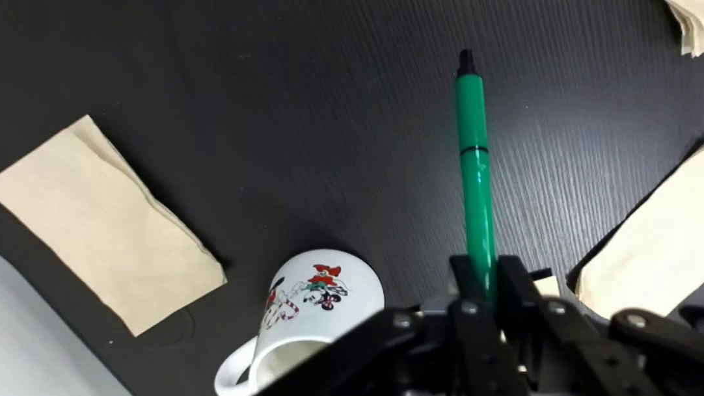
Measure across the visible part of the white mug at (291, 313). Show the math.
True size ≈ 14.2 cm
Edge pixels: (227, 357), (366, 263)
Size in pixels = √((366 - 227)² + (357 - 263)²) = 168 px
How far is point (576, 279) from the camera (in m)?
0.440
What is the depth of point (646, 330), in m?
0.115
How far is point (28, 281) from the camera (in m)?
0.414
